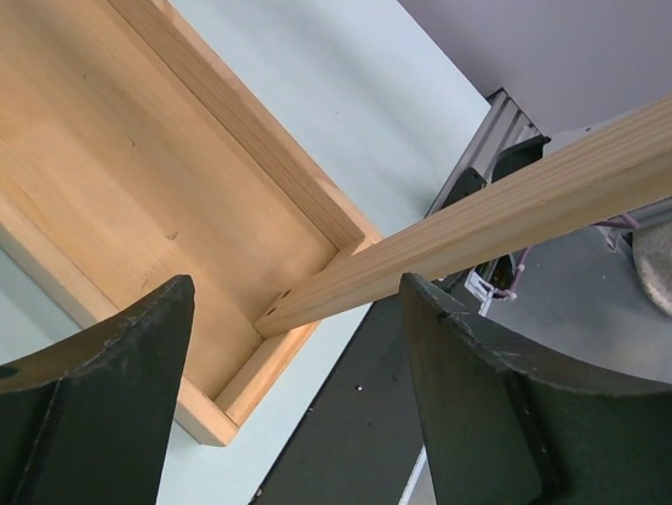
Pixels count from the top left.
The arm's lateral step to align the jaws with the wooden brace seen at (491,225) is 86 millimeters to the right.
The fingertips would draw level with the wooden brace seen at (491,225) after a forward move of 51 millimeters.
